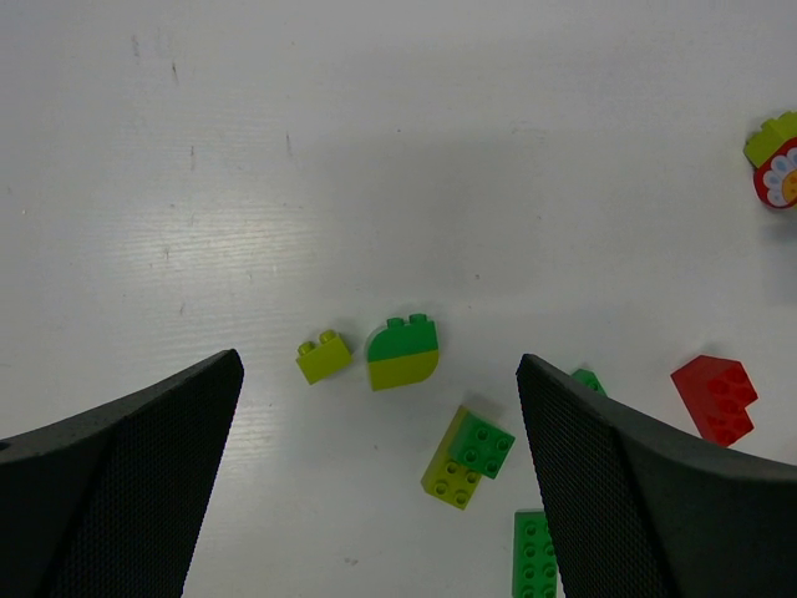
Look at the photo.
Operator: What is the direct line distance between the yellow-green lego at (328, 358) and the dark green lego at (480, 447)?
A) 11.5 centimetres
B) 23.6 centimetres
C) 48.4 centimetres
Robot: A
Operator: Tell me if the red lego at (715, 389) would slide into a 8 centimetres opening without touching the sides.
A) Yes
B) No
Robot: A
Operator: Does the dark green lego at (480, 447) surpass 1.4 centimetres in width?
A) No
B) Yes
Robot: B
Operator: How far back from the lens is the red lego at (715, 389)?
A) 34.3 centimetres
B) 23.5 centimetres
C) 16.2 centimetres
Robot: A
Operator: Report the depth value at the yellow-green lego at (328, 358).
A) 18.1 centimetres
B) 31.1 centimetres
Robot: B
